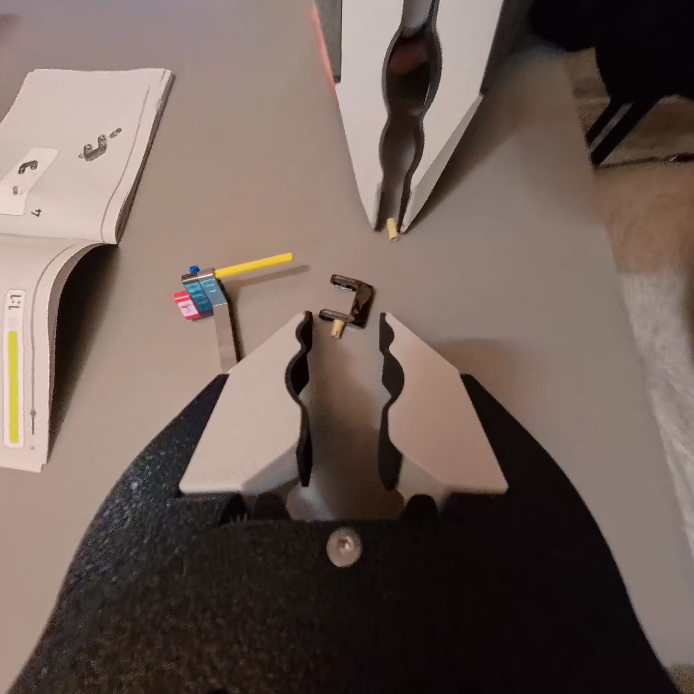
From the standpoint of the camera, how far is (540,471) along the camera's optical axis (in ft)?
0.219

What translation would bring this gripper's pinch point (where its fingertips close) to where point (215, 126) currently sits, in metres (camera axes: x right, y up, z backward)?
(-0.087, 0.132, -0.041)

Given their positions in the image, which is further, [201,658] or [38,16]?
[38,16]

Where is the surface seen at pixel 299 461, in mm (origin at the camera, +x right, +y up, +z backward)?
(-12, -28, -71)

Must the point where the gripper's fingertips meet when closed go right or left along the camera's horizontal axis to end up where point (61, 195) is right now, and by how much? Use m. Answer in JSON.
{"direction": "left", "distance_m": 0.172}

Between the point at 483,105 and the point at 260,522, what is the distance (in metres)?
0.254

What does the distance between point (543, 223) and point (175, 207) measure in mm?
218

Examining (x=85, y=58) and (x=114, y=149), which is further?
(x=85, y=58)

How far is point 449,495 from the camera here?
6.3 centimetres

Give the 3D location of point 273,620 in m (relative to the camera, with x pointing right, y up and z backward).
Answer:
(-0.011, -0.040, -0.042)

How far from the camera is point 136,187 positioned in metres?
0.184

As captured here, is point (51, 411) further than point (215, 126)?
No

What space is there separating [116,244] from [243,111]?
0.120 m

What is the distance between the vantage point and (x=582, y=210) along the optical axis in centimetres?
16.6

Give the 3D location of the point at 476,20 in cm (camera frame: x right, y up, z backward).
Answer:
(5.2, 13.1, -11.7)

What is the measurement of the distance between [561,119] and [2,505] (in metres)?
0.374

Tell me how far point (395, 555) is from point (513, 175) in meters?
0.207

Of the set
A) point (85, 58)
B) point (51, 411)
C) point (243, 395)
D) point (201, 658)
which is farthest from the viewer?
point (85, 58)

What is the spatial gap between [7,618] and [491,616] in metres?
0.207

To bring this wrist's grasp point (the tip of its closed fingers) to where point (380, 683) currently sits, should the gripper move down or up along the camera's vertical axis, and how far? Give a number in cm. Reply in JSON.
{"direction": "down", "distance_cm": 5.7}

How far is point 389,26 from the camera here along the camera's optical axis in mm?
119

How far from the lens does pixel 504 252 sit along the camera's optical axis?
16.2cm

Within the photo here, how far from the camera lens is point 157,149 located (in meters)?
0.191

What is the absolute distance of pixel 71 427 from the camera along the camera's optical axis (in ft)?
0.485

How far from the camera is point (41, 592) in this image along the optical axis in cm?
13.0

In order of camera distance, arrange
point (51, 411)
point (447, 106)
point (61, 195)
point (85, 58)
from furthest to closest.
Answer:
point (85, 58), point (61, 195), point (51, 411), point (447, 106)

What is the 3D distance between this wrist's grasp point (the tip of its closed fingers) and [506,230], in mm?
105
